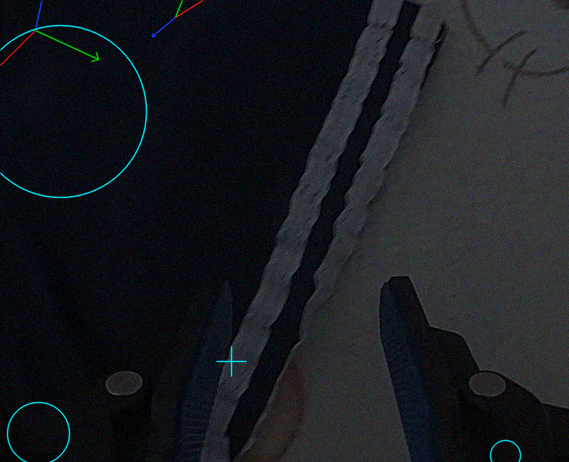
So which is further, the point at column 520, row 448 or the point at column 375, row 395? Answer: I think the point at column 375, row 395.
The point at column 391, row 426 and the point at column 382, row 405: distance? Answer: Approximately 0.8 centimetres.
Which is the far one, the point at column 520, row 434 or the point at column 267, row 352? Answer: the point at column 267, row 352
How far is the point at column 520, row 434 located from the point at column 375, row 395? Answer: Straight line: 9.2 centimetres.
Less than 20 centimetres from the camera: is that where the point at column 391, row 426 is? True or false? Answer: True
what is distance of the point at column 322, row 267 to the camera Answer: The depth is 15.8 centimetres.
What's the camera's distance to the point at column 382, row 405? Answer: 15.6 centimetres or so.
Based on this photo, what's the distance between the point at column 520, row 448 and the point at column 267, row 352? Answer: Straight line: 10.0 centimetres.
